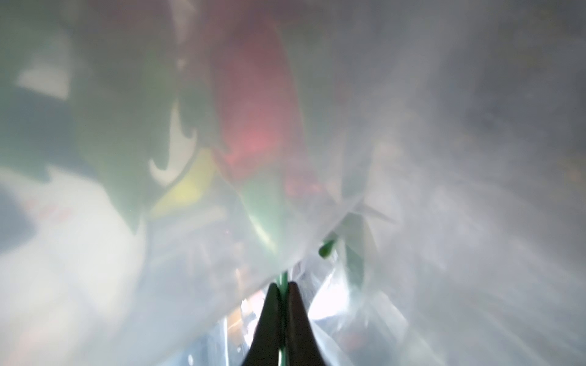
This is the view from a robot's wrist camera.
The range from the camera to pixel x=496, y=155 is 0.08 meters.
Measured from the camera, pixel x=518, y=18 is 0.06 meters away.
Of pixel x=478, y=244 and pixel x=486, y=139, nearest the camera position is pixel x=486, y=139.
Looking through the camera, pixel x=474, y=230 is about 0.10 meters away.
